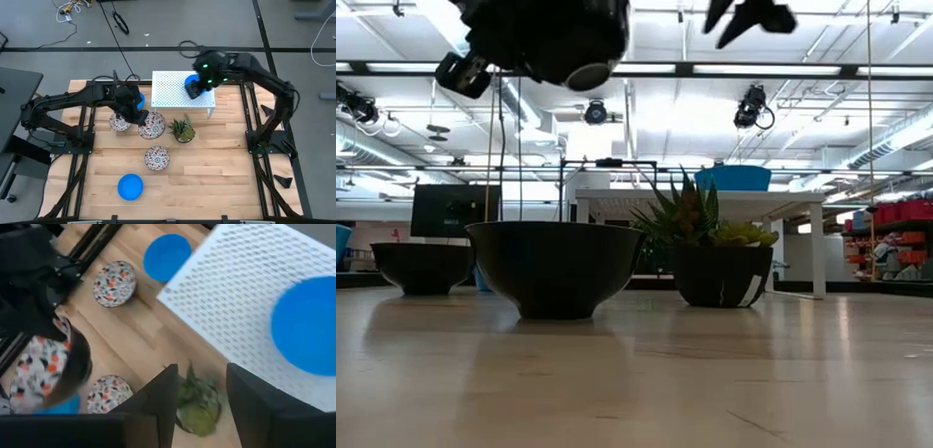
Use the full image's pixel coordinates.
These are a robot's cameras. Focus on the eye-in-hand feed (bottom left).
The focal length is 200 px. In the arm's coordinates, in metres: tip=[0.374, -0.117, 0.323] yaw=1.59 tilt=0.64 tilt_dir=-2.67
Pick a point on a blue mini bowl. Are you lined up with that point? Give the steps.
Blue mini bowl: at (329, 323)
Spot straight below the gripper: (234, 377)
Error right in the picture ≈ 0.124 m
Error up in the picture ≈ 0.066 m
Picture right, in the arm's axes = (cos(yaw), sin(yaw)) = (cos(1.59), sin(1.59)) = (-0.019, 1.000)
Picture up, in the arm's axes = (-sin(yaw), cos(yaw)) = (-1.000, -0.019)
Move = error right × picture right + error up × picture up = 0.124 × (-0.019, 1.000) + 0.066 × (-1.000, -0.019) = (-0.068, 0.123) m
Target = tip + move = (0.374, -0.117) + (-0.068, 0.123) = (0.306, 0.006) m
Length of the move = √((-0.068)² + 0.123²) = 0.141 m
Lined up (within 0.02 m)? 0.141 ≥ 0.02, so no
